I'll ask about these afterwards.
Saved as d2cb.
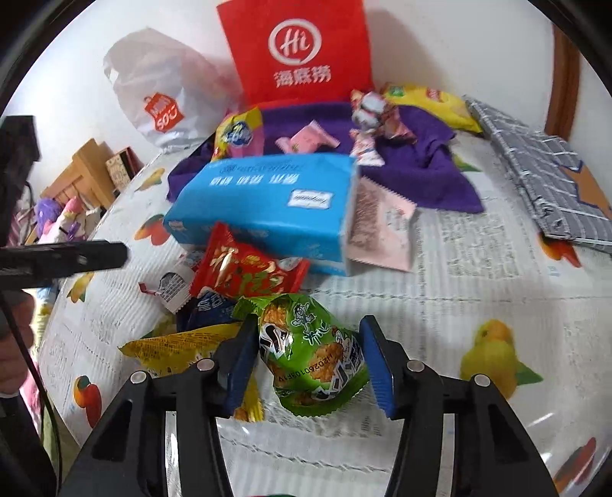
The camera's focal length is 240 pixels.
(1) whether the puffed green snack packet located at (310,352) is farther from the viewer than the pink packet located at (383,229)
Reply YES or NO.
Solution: NO
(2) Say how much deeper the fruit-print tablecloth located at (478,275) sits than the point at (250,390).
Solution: The fruit-print tablecloth located at (478,275) sits deeper in the scene than the point at (250,390), by 0.033 metres.
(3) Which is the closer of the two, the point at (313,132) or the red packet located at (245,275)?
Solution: Of the point at (313,132) and the red packet located at (245,275), the camera is closer to the red packet located at (245,275).
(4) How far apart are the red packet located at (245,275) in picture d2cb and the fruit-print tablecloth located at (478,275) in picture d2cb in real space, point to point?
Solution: Straight-line distance, the red packet located at (245,275) in picture d2cb to the fruit-print tablecloth located at (478,275) in picture d2cb: 0.179 metres.
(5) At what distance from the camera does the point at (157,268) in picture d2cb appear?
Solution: Measured from the camera, the point at (157,268) in picture d2cb is 0.218 metres away.
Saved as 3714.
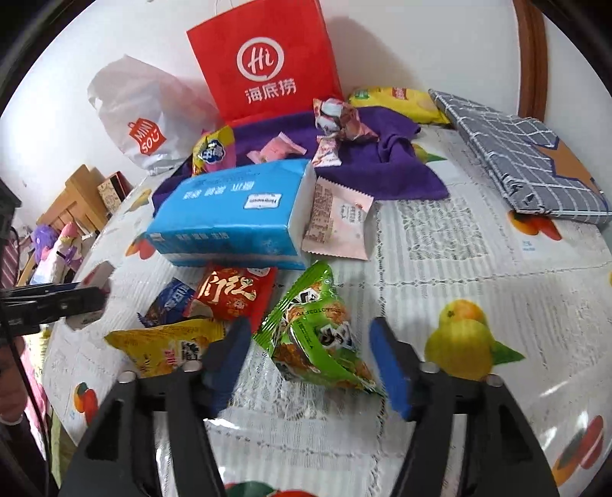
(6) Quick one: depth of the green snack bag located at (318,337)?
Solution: The z-distance from the camera to the green snack bag located at (318,337) is 0.104 metres.
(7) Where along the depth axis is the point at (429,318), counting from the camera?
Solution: The range from the camera to the point at (429,318) is 0.143 metres.
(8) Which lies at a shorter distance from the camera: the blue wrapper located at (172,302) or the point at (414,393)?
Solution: Depth-wise, of the blue wrapper located at (172,302) and the point at (414,393), the nearer is the point at (414,393).
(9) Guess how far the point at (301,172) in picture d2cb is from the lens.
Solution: From where the picture was taken, the point at (301,172) in picture d2cb is about 0.163 metres away.
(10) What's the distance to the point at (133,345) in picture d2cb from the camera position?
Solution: The depth of the point at (133,345) in picture d2cb is 0.093 metres.
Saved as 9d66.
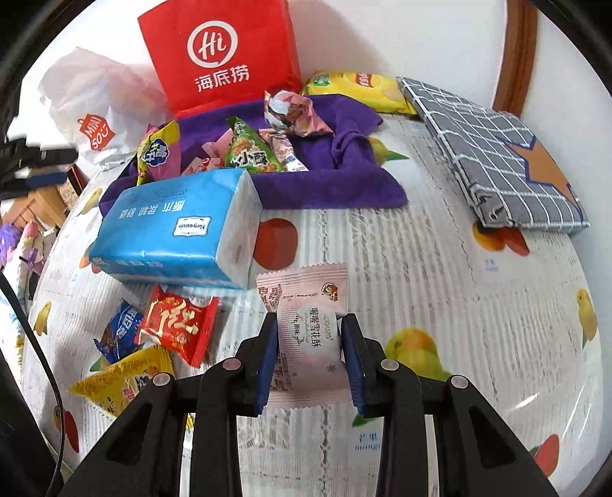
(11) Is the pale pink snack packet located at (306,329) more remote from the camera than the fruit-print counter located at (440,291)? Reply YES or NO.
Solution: NO
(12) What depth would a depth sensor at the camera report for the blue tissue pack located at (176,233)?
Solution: In this image, the depth of the blue tissue pack located at (176,233) is roughly 0.139 metres.
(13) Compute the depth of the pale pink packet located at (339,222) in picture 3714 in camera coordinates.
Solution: The pale pink packet located at (339,222) in picture 3714 lies at roughly 0.181 metres from the camera.
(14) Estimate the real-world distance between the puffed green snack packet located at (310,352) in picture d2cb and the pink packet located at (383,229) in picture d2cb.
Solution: The direct distance between the puffed green snack packet located at (310,352) in picture d2cb and the pink packet located at (383,229) in picture d2cb works out to 0.107 metres.
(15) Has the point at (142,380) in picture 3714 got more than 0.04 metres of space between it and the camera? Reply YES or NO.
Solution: YES
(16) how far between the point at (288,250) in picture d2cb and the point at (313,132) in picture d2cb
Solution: The point at (313,132) in picture d2cb lies at a distance from the point at (288,250) in picture d2cb of about 0.200 metres.
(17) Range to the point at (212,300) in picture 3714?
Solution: Relative to the camera, the point at (212,300) in picture 3714 sits at a depth of 0.163 metres.
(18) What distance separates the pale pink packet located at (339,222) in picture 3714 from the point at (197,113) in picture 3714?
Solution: The direct distance between the pale pink packet located at (339,222) in picture 3714 and the point at (197,113) in picture 3714 works out to 0.409 metres.
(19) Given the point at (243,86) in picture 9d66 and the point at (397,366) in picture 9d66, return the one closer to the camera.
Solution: Looking at the point at (243,86) in picture 9d66 and the point at (397,366) in picture 9d66, what sits nearer the lens is the point at (397,366) in picture 9d66.
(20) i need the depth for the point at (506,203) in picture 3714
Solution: From where the picture was taken, the point at (506,203) in picture 3714 is about 0.184 metres away.
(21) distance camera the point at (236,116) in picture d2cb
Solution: The range from the camera to the point at (236,116) in picture d2cb is 0.252 metres.
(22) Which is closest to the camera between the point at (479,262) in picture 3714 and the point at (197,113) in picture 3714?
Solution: When the point at (479,262) in picture 3714 and the point at (197,113) in picture 3714 are compared by distance to the camera, the closer is the point at (479,262) in picture 3714.
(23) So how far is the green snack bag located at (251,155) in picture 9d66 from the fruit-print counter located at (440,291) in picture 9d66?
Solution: As the crow flies, the green snack bag located at (251,155) in picture 9d66 to the fruit-print counter located at (440,291) in picture 9d66 is 0.200 metres.
